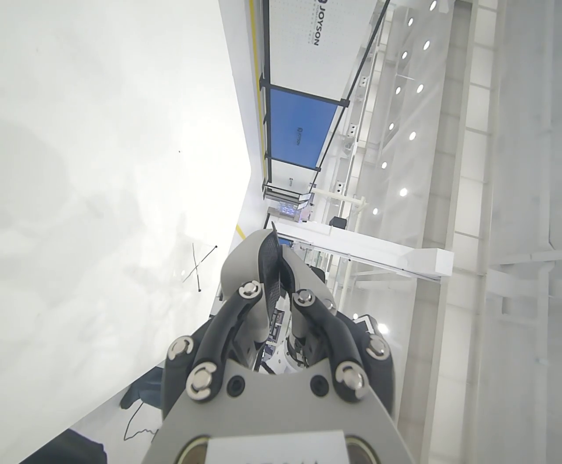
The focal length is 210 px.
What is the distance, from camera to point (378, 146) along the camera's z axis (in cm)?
458.5

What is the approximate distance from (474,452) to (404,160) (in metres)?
4.20

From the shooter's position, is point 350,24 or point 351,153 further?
point 351,153

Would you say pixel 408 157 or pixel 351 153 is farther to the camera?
pixel 351 153

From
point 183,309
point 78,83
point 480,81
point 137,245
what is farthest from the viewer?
point 480,81

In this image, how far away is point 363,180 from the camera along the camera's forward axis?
4.58 metres

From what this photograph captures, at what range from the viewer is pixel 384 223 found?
3.83m

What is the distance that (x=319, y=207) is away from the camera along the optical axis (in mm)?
4728

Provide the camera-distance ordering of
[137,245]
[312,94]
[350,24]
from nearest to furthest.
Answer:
1. [137,245]
2. [350,24]
3. [312,94]

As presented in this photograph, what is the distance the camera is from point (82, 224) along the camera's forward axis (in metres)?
0.18

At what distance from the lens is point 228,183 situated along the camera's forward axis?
0.56m

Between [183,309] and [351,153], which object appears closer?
[183,309]

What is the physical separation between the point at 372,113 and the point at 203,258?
560.2cm

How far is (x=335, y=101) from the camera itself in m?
2.06

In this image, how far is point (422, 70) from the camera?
3744 millimetres

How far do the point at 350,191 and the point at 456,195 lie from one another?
216.4cm

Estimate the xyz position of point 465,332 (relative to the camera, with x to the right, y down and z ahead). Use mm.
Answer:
(2186, 997, 2261)

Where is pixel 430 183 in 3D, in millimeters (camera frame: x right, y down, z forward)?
(2333, -935, 3029)

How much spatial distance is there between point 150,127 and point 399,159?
4.69 meters

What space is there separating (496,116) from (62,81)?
4.41m

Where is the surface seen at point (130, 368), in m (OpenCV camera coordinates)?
(-0.238, 0.200, 0.323)

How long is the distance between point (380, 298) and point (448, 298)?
124.9 cm

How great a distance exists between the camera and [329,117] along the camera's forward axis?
223.5cm
